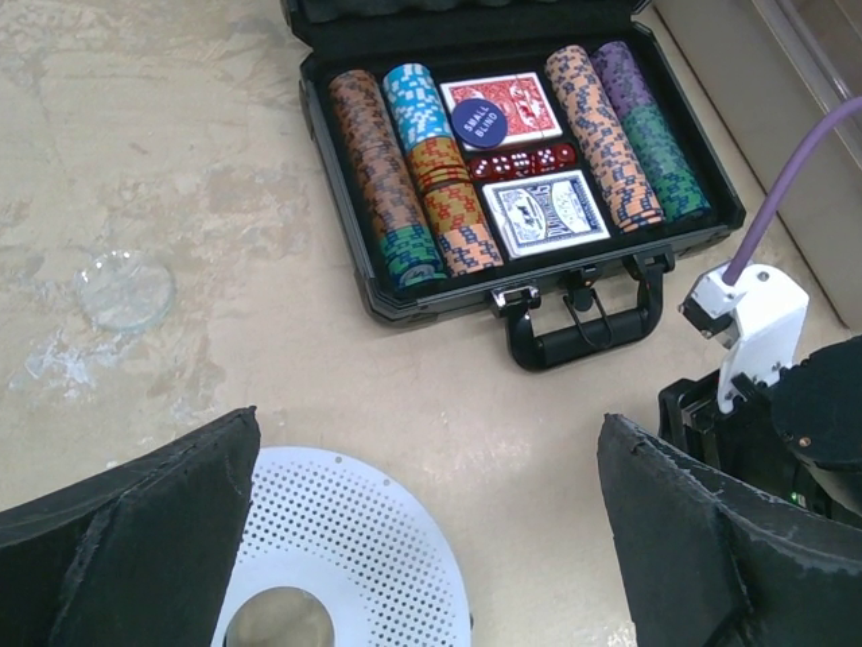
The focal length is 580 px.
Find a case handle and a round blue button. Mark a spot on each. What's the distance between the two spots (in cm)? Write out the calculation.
Case handle: at (620, 329), depth ~ 44.7 cm
Round blue button: at (477, 115), depth ~ 47.2 cm
Difference in the image plane ~ 20.6 cm
Depth difference = 47.2 - 44.7 = 2.5 cm
Straight-line distance = sqrt(difference in the image plane**2 + depth difference**2) = sqrt(20.6**2 + 2.5**2) = 20.8 cm
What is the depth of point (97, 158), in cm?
41.6
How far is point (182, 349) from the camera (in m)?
0.386
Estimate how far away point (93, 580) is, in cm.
7.8
